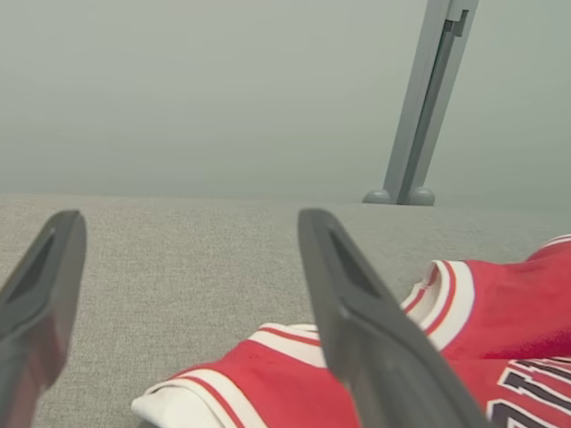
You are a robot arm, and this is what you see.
shallower of the point at column 47, row 369 and the point at column 272, row 30: the point at column 47, row 369
the point at column 504, row 291 to the point at column 396, row 350 straight line: 26.8 centimeters
camera-to-point at column 301, row 425 distance: 24.6 centimeters
